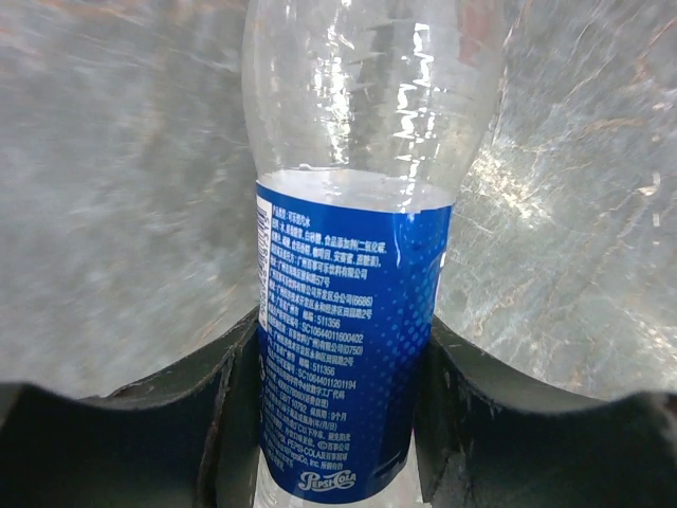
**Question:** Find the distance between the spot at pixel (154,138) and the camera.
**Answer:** 20.3cm

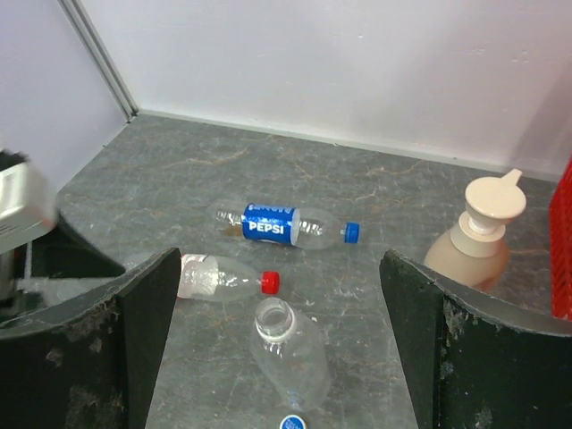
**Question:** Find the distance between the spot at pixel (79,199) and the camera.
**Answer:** 69.9cm

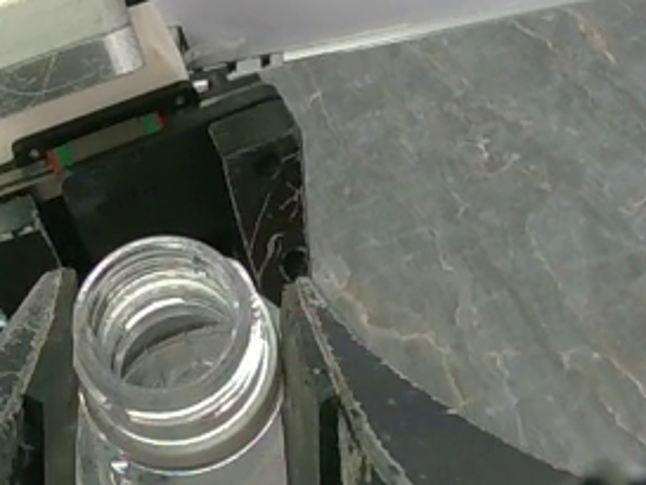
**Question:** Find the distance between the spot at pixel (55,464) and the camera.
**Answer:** 10.4cm

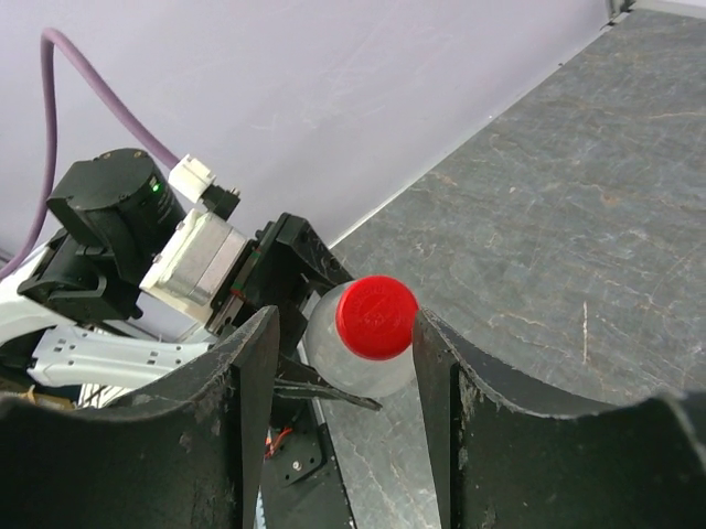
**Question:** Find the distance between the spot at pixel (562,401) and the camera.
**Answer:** 7.0cm

